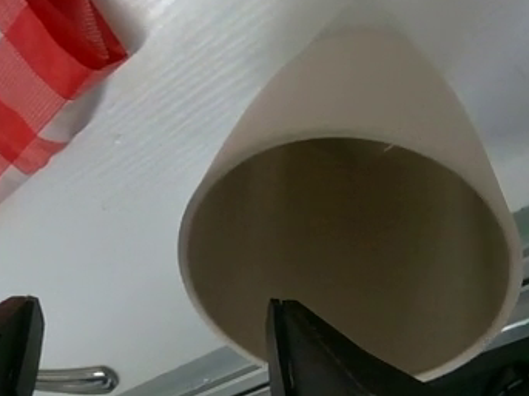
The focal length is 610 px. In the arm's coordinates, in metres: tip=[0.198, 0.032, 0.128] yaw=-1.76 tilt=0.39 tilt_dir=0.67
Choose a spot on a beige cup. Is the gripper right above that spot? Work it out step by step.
Beige cup: at (363, 177)
Spot straight below the gripper: (250, 121)
Gap right in the picture ≈ 0.045 m
Gap up in the picture ≈ -0.009 m
Picture right, in the arm's axes = (cos(yaw), sin(yaw)) = (cos(-1.76), sin(-1.76)) = (-0.188, -0.982)
Picture up, in the arm's axes = (-sin(yaw), cos(yaw)) = (0.982, -0.188)
Move = gap right * picture right + gap up * picture up = 0.045 * (-0.188, -0.982) + (-0.009) * (0.982, -0.188) = (-0.017, -0.042) m
Target = tip + move = (0.198, 0.032) + (-0.017, -0.042) = (0.181, -0.010) m
Length of the move = sqrt((-0.017)^2 + (-0.042)^2) = 0.045 m
Lined up (within 0.02 m)? 0.045 >= 0.02, so no
